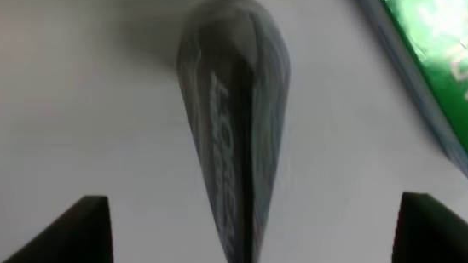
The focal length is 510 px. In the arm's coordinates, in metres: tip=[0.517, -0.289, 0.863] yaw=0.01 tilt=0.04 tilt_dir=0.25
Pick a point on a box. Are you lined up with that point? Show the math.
Box: at (429, 18)
Going straight down, the gripper lands at: (255, 198)
Offset right in the picture ≈ 0.074 m
Offset up in the picture ≈ 0.028 m
Picture right, in the arm's axes = (cos(yaw), sin(yaw)) = (cos(0.01), sin(0.01)) = (1.000, 0.010)
Picture up, in the arm's axes = (-sin(yaw), cos(yaw)) = (-0.010, 1.000)
Move = offset right × picture right + offset up × picture up = 0.074 × (1.000, 0.010) + 0.028 × (-0.010, 1.000) = (0.074, 0.029) m
New position = tip + move = (0.517, -0.289) + (0.074, 0.029) = (0.591, -0.260) m
Length of the move = √(0.074² + 0.029²) = 0.079 m
Lined up (within 0.02 m)? 0.079 ≥ 0.02, so no
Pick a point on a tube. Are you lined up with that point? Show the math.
Tube: at (238, 145)
Going straight down, the gripper lands at: (255, 198)
Offset right in the picture ≈ -0.004 m
Offset up in the picture ≈ 0.015 m
Picture right, in the arm's axes = (cos(yaw), sin(yaw)) = (cos(0.01), sin(0.01)) = (1.000, 0.010)
Picture up, in the arm's axes = (-sin(yaw), cos(yaw)) = (-0.010, 1.000)
Move = offset right × picture right + offset up × picture up = -0.004 × (1.000, 0.010) + 0.015 × (-0.010, 1.000) = (-0.004, 0.015) m
New position = tip + move = (0.517, -0.289) + (-0.004, 0.015) = (0.513, -0.274) m
Length of the move = √((-0.004)² + 0.015²) = 0.016 m
Lined up (within 0.02 m)? 0.016 < 0.02, so yes
